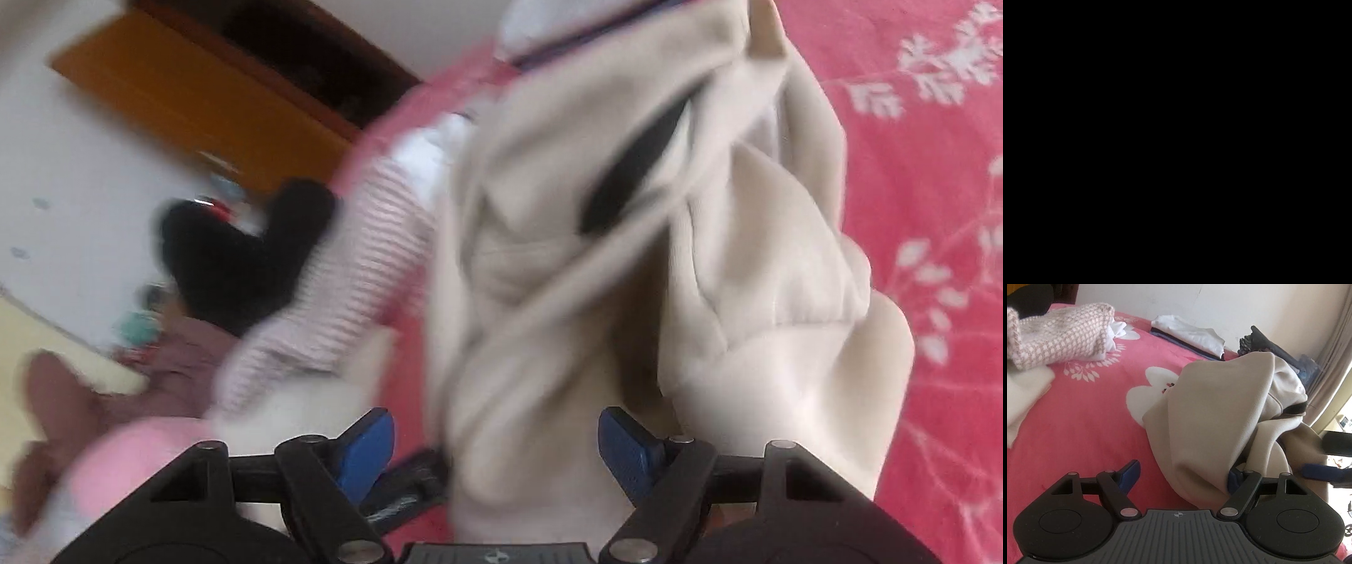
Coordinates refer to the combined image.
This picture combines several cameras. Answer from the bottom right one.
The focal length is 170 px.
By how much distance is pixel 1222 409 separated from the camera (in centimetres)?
14.1

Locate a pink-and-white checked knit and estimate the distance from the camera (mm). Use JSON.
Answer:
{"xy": [1061, 339], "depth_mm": 188}

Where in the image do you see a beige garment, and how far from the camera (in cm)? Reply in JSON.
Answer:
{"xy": [1215, 415], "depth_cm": 14.2}

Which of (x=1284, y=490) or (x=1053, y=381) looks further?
(x=1053, y=381)

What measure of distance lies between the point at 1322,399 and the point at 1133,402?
5.277 feet

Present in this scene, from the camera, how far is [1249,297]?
3.401ft

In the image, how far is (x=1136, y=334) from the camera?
47.1cm

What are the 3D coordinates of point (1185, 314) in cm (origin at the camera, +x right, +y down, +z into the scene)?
(5.3, -94.4, 123.5)

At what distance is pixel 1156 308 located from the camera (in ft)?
3.956

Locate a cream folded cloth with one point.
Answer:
(1018, 397)

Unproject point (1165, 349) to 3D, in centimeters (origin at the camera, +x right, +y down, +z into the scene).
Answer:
(-4.0, -21.6, 45.9)

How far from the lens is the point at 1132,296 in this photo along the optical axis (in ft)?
3.678

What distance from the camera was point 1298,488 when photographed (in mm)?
74

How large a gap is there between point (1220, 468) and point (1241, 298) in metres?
1.523

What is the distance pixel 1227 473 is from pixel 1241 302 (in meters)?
1.523

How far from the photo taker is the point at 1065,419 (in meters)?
0.182

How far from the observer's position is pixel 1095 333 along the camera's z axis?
26.3cm

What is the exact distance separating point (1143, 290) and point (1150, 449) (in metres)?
1.497

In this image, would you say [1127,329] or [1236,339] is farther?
[1236,339]

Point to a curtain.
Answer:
(1332, 366)

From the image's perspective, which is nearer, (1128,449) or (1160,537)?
(1160,537)

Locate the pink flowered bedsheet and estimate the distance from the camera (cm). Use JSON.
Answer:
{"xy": [1084, 428], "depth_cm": 18.7}
